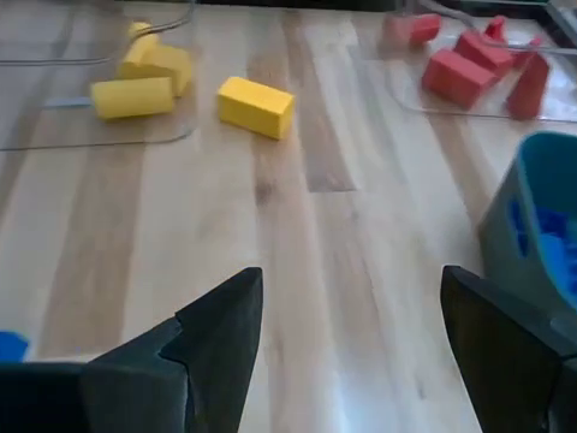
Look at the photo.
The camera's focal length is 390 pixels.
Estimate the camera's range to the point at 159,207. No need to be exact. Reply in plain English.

It's about 301 mm away.

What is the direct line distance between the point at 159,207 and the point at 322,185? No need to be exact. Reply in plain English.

Around 129 mm, point to point.

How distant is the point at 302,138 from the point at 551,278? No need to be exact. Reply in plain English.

It's about 225 mm.

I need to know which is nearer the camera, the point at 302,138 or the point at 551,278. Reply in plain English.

The point at 551,278 is in front.

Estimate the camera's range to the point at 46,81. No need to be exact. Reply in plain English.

Around 375 mm.

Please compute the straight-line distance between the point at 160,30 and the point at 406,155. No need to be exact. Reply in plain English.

They're about 299 mm apart.

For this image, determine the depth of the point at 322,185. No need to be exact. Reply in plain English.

It's 325 mm away.

